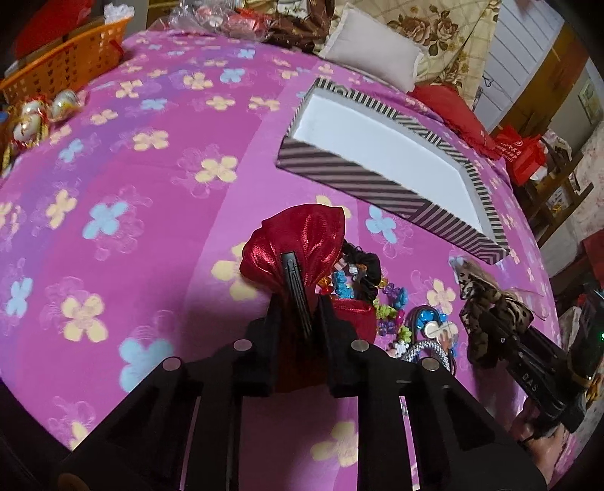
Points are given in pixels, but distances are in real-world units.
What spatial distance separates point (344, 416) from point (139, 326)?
0.139 meters

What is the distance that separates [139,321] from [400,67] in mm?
1075

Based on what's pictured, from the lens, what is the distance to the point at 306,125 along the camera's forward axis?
26.4 cm

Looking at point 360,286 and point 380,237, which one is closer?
point 360,286

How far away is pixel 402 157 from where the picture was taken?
0.993ft

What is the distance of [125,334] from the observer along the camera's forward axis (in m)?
0.104

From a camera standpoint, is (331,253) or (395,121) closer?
(331,253)

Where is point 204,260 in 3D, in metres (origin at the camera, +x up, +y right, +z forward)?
(-0.009, -0.063, 0.145)

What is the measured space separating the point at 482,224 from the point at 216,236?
0.381 m

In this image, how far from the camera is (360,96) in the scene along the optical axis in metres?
0.316

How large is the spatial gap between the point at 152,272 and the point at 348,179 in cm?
17.5

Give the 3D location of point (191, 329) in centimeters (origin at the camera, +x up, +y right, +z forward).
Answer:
(-4.9, -6.3, 12.1)

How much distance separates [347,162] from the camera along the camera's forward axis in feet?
0.606

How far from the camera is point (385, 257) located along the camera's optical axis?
0.194 meters

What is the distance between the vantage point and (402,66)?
26.15 inches

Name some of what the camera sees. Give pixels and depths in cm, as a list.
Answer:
- red satin bow (302,234): 11.9 cm

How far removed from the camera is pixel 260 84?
0.995ft
